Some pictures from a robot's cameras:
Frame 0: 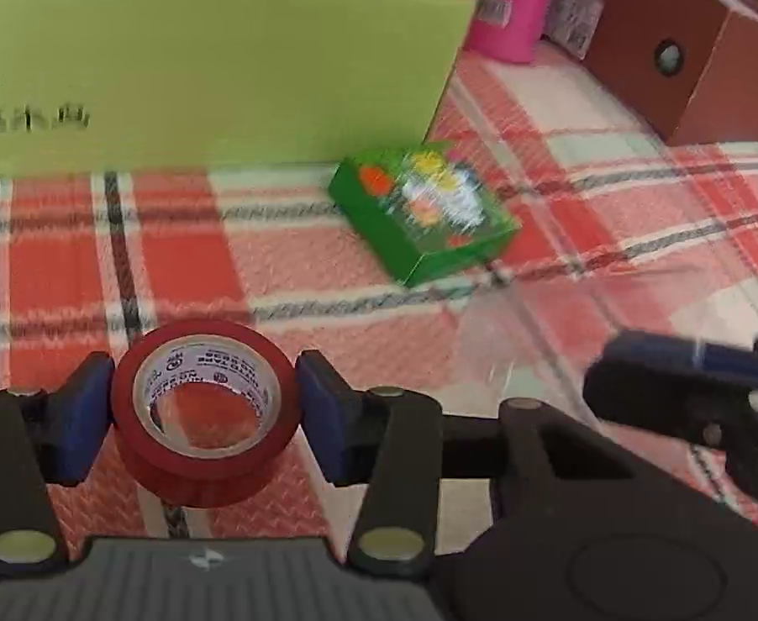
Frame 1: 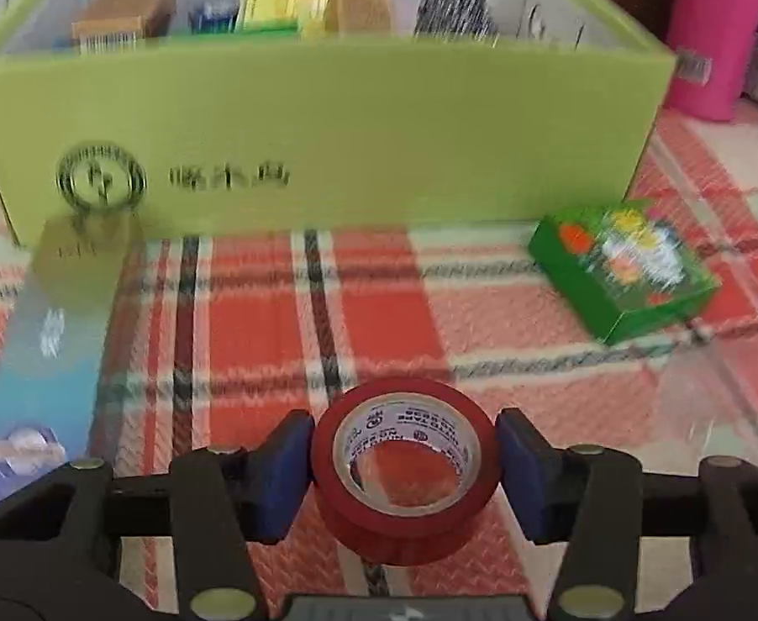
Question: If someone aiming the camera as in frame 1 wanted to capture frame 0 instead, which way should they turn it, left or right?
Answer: right

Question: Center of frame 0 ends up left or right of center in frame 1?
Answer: right

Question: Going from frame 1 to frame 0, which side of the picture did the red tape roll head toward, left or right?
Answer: left

